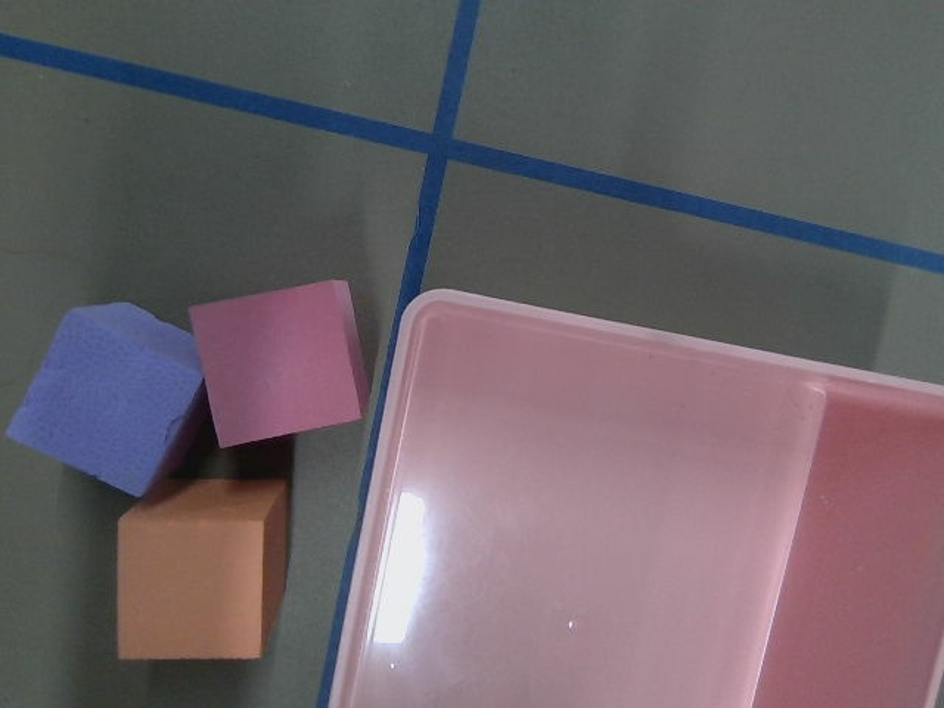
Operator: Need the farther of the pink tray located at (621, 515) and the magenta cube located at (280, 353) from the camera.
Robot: the pink tray
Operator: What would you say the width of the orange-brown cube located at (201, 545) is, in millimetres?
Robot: 73 millimetres
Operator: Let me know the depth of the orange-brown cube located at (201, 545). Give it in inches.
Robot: 11.3 inches
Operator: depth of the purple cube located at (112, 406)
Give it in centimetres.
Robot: 27.7 centimetres
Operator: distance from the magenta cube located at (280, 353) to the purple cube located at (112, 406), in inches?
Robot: 2.8 inches
